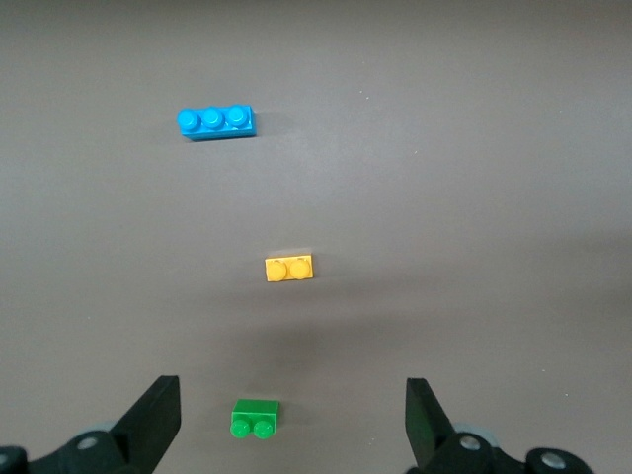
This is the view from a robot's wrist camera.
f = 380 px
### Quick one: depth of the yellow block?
0.510 m.

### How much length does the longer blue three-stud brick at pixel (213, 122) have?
0.095 m.

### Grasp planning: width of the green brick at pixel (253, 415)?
0.062 m.

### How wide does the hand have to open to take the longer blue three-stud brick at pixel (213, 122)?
0.041 m.

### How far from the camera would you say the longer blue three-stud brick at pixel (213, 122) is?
0.488 m.

